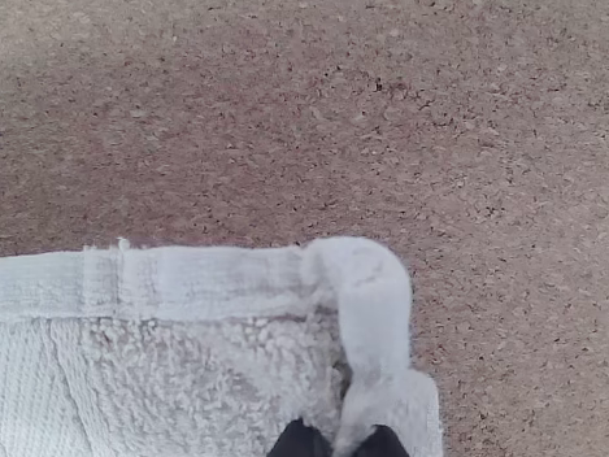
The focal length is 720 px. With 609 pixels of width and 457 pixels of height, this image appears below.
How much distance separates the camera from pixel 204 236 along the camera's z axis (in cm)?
14.8

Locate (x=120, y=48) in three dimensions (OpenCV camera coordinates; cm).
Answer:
(-4.2, -4.1, 15.2)

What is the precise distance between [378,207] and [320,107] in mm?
25

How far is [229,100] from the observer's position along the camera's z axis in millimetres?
151

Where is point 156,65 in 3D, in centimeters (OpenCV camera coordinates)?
(-3.3, -3.6, 15.2)

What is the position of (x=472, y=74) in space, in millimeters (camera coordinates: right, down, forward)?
(37, -35, 153)

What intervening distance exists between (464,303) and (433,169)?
0.029 m

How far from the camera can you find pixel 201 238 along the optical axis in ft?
0.485

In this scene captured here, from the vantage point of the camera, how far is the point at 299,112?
15.1 centimetres

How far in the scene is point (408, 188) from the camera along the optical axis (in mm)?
150

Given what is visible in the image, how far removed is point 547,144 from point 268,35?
0.218 ft

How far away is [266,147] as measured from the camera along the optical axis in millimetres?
150

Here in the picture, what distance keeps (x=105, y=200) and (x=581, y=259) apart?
105mm

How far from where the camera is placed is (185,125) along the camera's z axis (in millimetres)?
151

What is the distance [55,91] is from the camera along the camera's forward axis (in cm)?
15.1

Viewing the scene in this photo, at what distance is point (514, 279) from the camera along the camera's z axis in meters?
0.149

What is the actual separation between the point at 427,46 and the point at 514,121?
0.026 metres

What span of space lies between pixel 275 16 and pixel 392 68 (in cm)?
2.9
